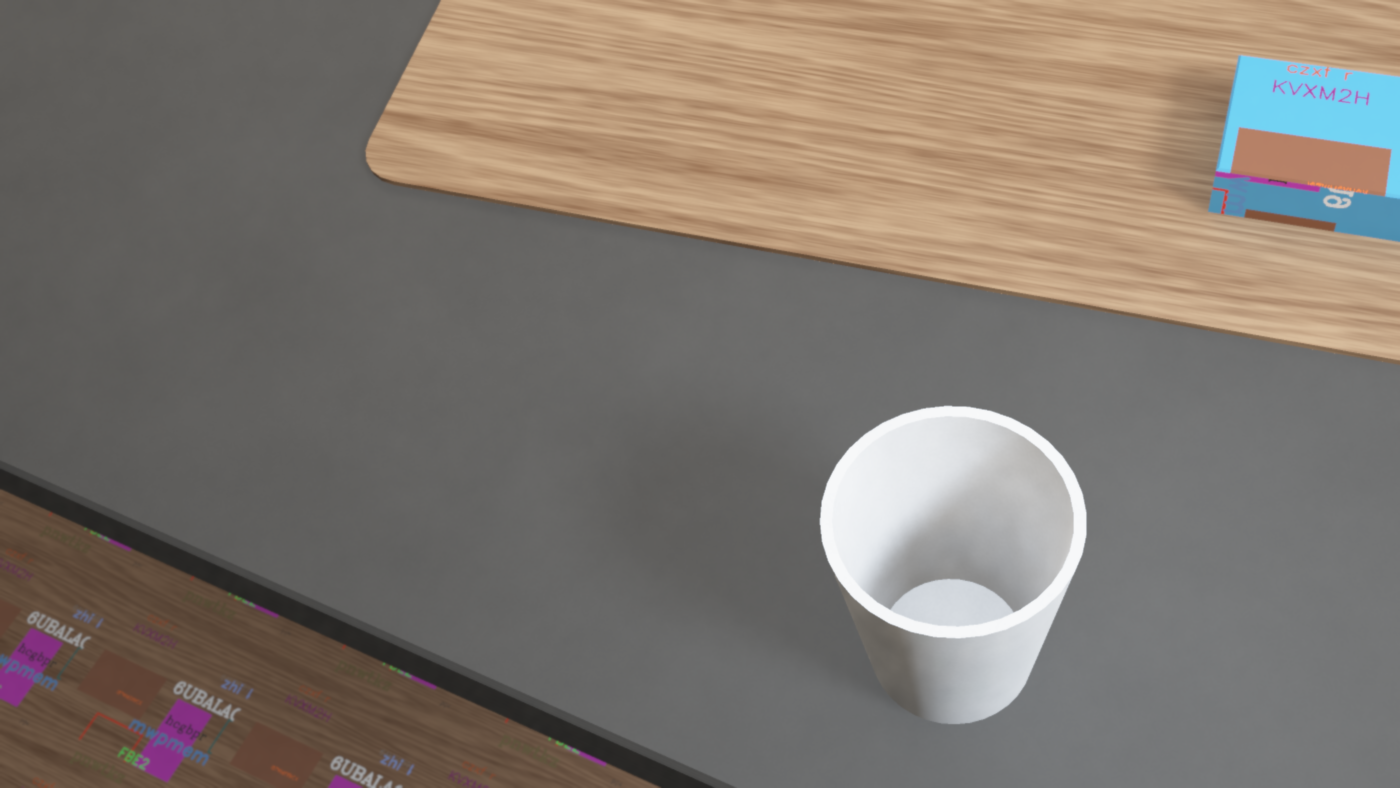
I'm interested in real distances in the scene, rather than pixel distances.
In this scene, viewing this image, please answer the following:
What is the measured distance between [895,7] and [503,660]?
0.288 m

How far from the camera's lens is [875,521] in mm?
500

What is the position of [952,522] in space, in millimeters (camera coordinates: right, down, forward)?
(72, 37, 514)

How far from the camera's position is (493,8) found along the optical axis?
2.267 feet

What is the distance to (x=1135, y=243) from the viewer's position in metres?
0.596

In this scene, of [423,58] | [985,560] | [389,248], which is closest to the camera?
[985,560]

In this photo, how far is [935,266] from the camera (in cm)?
60.1

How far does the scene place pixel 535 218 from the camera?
635mm

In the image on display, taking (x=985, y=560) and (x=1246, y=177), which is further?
(x=1246, y=177)

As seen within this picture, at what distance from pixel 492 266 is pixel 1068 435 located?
206 millimetres

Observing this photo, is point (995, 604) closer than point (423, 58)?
Yes

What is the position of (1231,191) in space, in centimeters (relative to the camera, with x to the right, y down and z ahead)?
(17.4, -6.6, 58.7)

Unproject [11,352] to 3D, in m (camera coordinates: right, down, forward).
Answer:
(-0.241, -0.015, 0.629)

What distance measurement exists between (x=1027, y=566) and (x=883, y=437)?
0.063 metres

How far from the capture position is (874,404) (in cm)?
57.7

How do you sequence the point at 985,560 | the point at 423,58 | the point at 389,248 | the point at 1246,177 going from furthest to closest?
1. the point at 423,58
2. the point at 389,248
3. the point at 1246,177
4. the point at 985,560

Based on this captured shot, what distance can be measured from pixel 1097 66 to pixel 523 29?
0.214 metres

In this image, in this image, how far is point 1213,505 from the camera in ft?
1.783

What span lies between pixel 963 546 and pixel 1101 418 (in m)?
0.075

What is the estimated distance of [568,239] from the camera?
2.060 ft

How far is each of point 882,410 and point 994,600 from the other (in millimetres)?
77

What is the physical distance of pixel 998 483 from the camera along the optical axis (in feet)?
1.619
